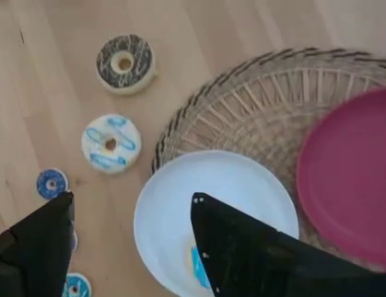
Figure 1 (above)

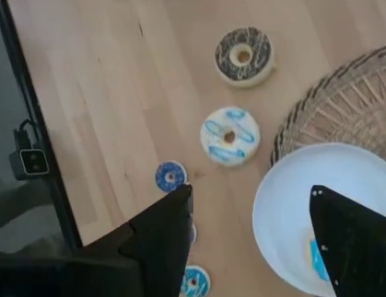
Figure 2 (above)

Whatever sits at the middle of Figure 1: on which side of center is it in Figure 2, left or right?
right

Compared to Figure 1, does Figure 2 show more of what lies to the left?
yes

